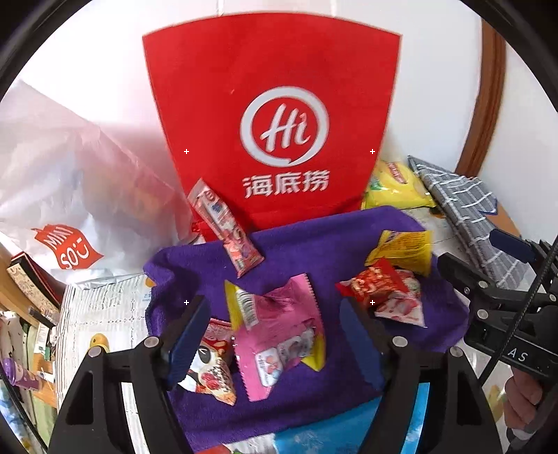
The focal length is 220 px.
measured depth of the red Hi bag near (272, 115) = 6.6 inches.
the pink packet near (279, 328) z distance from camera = 6.0 inches.
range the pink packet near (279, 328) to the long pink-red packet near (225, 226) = 4.4 inches.
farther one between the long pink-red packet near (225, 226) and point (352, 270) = Point (352, 270).
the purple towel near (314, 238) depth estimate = 10.8 inches.
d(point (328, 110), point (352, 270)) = 7.3 inches.
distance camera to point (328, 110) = 6.6 inches.
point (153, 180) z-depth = 9.0 inches.
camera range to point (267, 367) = 5.6 inches.
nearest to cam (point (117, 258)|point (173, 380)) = Point (173, 380).
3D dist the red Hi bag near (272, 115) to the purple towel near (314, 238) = 6.3 inches.
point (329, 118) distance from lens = 6.9 inches.
